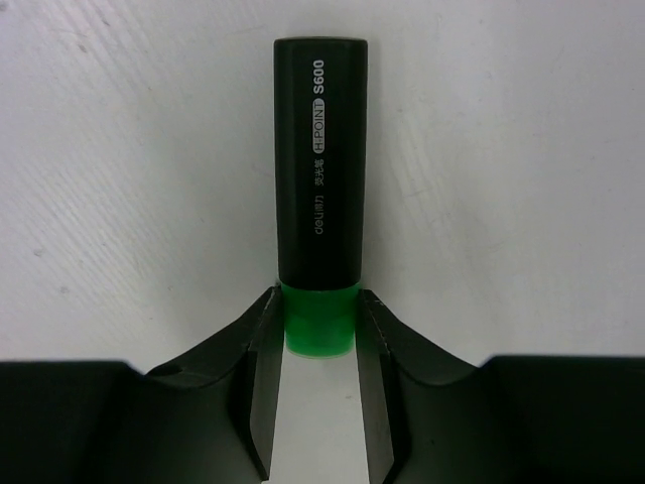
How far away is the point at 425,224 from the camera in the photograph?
5.31 inches

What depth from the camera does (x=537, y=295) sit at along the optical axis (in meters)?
0.153

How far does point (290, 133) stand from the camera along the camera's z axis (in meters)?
0.106

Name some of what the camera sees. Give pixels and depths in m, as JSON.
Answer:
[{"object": "black highlighter", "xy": [320, 151], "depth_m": 0.107}, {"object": "green cap", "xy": [319, 321], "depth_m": 0.132}]

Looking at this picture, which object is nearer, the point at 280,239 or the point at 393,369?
the point at 393,369

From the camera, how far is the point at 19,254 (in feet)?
0.455

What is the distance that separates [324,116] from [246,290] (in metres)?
0.074

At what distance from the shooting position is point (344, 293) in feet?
0.425

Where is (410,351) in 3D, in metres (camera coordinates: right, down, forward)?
(0.020, 0.024, 0.085)

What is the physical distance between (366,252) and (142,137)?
0.265ft

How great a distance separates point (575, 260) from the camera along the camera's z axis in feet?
0.473

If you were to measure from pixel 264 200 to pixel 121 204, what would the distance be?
0.154 ft

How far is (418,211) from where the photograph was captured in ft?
0.434

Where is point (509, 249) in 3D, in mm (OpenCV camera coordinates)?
(68, 3, 141)

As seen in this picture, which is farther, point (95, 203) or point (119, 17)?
point (95, 203)

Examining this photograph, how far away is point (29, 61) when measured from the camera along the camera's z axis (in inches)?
4.15

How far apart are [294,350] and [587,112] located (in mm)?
120

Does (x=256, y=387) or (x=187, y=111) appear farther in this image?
(x=187, y=111)
